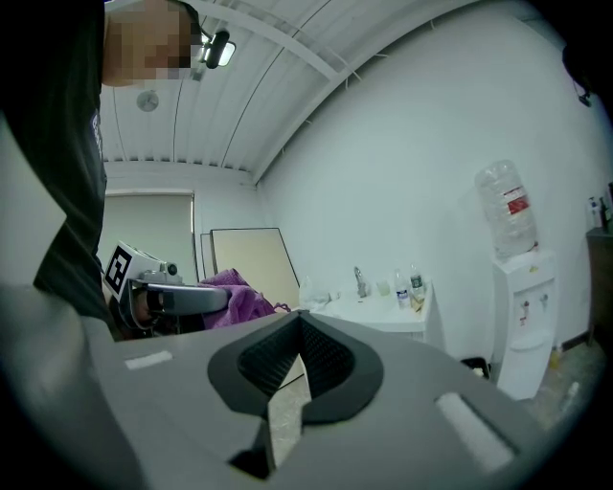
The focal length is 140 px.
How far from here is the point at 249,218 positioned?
7.145 ft

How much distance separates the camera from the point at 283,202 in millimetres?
2004

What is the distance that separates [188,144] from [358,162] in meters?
2.169

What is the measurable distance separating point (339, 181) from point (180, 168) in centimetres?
234.7

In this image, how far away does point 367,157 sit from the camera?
42.38 inches

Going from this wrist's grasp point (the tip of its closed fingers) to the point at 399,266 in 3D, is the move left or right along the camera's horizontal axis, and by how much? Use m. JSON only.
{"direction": "right", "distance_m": 0.718}

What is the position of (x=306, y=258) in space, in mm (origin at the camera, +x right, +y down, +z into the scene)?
(24, 211, 1720)

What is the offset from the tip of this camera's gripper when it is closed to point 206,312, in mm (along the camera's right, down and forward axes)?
(-90, 17, 11)

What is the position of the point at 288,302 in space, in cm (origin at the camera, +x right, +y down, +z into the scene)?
(-19.9, 75.8, 168.5)

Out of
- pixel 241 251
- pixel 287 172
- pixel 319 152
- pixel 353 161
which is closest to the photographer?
pixel 353 161

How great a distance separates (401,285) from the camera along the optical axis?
67.1 cm

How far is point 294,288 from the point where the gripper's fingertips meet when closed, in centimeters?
180.7

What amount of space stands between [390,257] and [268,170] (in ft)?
7.279

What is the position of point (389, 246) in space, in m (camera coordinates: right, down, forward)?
(0.648, 0.039, 1.013)

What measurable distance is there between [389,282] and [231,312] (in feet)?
3.896

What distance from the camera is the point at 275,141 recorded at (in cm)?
185.2

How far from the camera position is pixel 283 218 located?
6.659 ft

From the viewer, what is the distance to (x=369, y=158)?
1065mm

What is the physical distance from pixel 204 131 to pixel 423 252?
2.620 m

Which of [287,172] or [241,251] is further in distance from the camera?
[287,172]

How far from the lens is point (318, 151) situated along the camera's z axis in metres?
1.473

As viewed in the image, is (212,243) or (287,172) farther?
(287,172)

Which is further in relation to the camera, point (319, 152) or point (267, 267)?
point (267, 267)

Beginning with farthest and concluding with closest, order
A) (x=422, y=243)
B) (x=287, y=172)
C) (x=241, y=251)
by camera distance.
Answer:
1. (x=287, y=172)
2. (x=241, y=251)
3. (x=422, y=243)

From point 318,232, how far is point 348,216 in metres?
0.395

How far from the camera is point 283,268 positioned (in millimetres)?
1865

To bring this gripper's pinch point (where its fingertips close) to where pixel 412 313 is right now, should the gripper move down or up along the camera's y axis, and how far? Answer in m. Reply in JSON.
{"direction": "down", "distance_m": 0.302}
